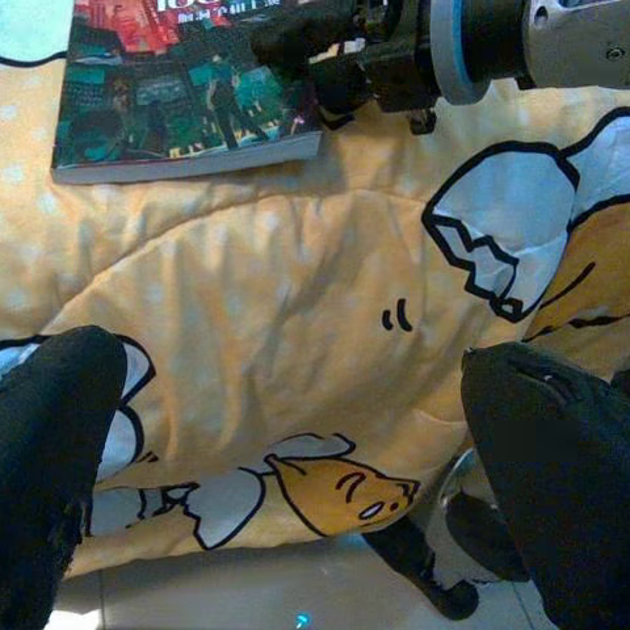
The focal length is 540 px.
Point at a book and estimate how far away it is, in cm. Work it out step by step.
Location: (167, 95)
Endpoints: (62, 91), (313, 91)
Apparent size = 313 - 62 = 251 px
Actual size ≈ 14.1 cm
Distance from the camera = focal length × actual size / apparent size = 540 × 14.1 / 251 = 30.3 cm
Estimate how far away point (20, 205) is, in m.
0.279
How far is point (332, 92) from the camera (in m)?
0.297
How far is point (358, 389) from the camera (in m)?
0.383
